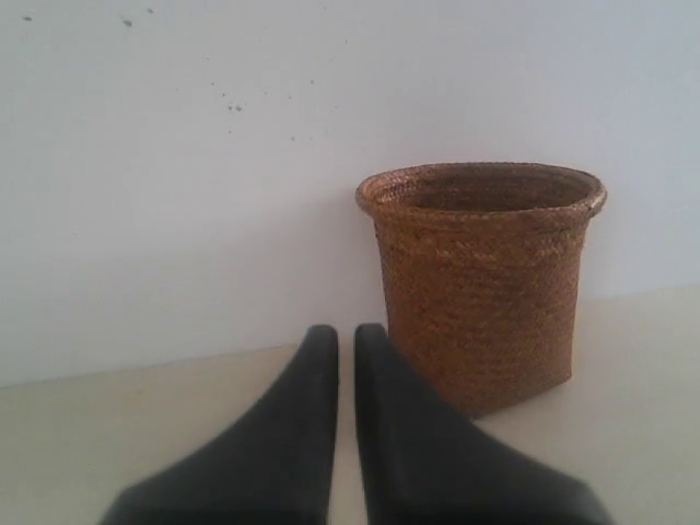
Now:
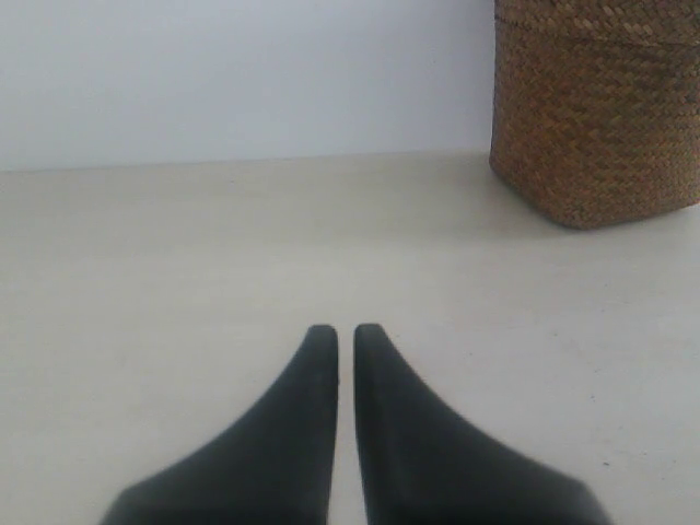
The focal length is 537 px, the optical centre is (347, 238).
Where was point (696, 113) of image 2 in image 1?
[546, 314]
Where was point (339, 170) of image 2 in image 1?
[251, 368]
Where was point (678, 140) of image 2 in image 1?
[537, 336]
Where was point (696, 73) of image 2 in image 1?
[538, 286]
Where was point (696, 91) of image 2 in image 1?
[541, 298]
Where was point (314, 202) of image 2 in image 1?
[227, 410]
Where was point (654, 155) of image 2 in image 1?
[521, 350]
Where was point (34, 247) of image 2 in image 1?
out of view
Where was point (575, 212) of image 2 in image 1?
[467, 402]
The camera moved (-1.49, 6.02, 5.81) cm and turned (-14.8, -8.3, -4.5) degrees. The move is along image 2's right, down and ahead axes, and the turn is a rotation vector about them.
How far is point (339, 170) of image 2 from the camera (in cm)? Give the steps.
Match in image 1: (251, 368)
Lens distortion: small
With the camera's turn undone = (251, 368) rotated by (14.8, 8.3, 4.5) degrees = (327, 221)
Shift in y = 221 - 170 = 51 px
Pixels from centre = 221 - 238 = -17 px
Depth = (focal length * move down - pixels from centre * move ahead) / shift = (537 * 6.02 - (-17) * 5.81) / 51 = (3232.74 - (-98.77)) / 51 = 3331.51 / 51 = 65.3 cm
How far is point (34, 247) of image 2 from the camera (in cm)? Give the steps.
Match in image 1: out of view, so can't triangulate
Estimated depth ≈ 51.6 cm
